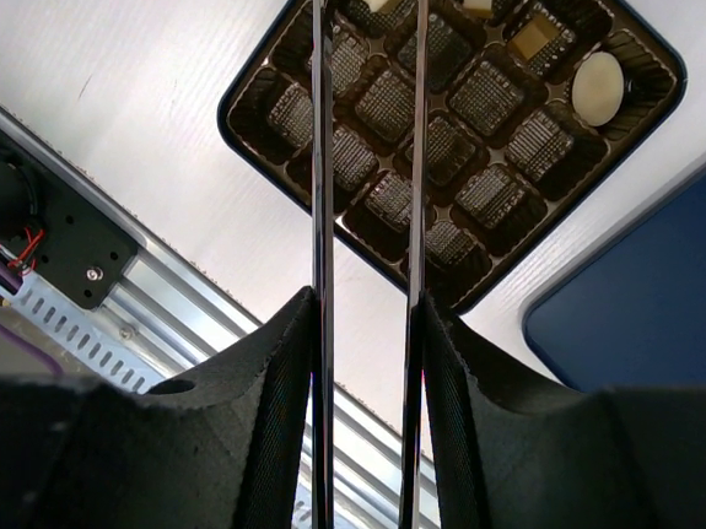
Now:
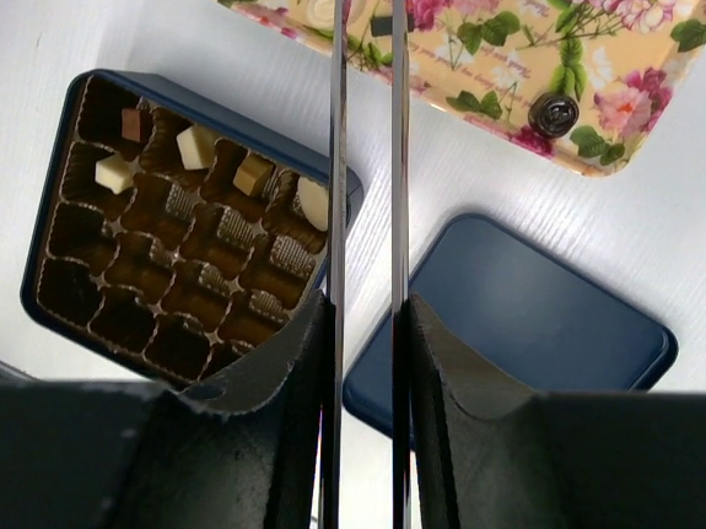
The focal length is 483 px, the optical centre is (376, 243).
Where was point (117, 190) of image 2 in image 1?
[374, 8]
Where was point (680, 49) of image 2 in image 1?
out of view
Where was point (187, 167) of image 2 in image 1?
[467, 4]
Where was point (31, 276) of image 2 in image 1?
[234, 87]
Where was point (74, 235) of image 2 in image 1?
[292, 52]
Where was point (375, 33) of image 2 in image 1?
out of view
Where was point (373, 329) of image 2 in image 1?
[584, 258]
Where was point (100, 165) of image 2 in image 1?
out of view
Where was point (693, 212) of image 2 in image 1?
out of view
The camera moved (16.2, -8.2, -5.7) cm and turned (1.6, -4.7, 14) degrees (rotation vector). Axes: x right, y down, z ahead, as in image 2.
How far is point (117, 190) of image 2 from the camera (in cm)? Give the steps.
Same point in image 1: (374, 8)
Lens distortion: small
With the camera's turn undone = (374, 8) rotated by (-1.6, 4.7, -14) degrees = (359, 27)
Shift in x = 359 - 117 = 242 px
Pixels from centre = 359 - 376 = -17 px
Depth = (focal length * move right - pixels from centre * move ahead) / shift = (483 * 16.2 - (-17) * (-5.7)) / 242 = (7824.6 - 96.9) / 242 = 7727.7 / 242 = 31.9 cm
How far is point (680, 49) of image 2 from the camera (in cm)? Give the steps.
Same point in image 1: out of view, so can't triangulate
Depth by eye ≈ 27.5 cm
